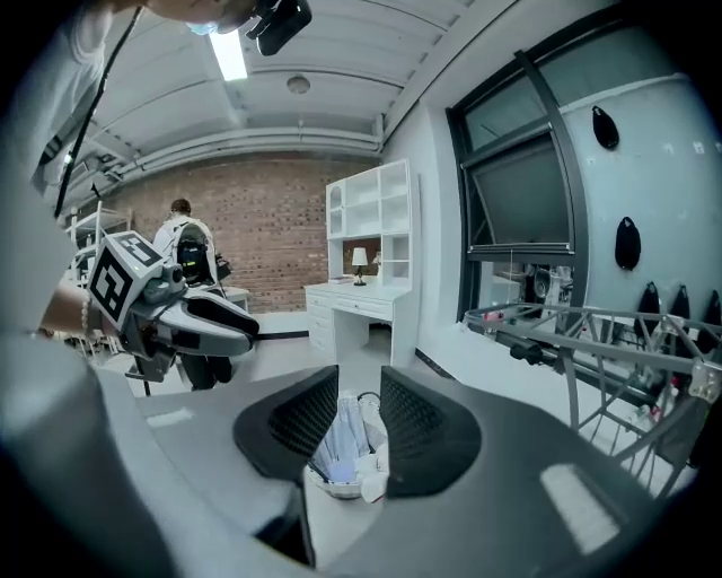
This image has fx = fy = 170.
Looking through the camera, point (291, 277) is about 206 centimetres away.
Point (454, 146) sits 121 centimetres from the camera.
The camera is separated from point (273, 203) by 188 centimetres.
The estimated distance from point (454, 333) to point (291, 277) is 188 centimetres.
The front-to-back separation from point (454, 333) back to point (375, 277) is 55 centimetres.
The distance between the lens and point (287, 182) is 188 centimetres.
Between point (442, 154) and point (287, 182), the distance is 177 centimetres.
In the real scene, point (273, 203) and point (375, 277) are separated by 152 centimetres, point to point.
